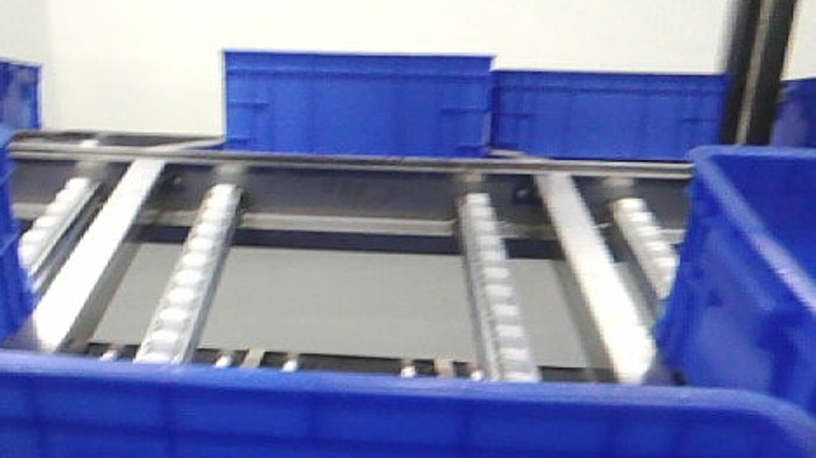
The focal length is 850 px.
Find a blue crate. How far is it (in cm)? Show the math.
Location: (311, 103)
Edge pixels: (226, 101), (489, 107)
Size in pixels = sqrt((489 - 226)^2 + (107 - 101)^2) = 263 px
Physical size ≈ 40.3 cm
Depth = focal length * physical size / size in pixels = 850 * 40.3 / 263 = 130.2 cm
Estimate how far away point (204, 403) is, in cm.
39.1
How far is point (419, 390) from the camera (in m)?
0.38
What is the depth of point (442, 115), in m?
1.31
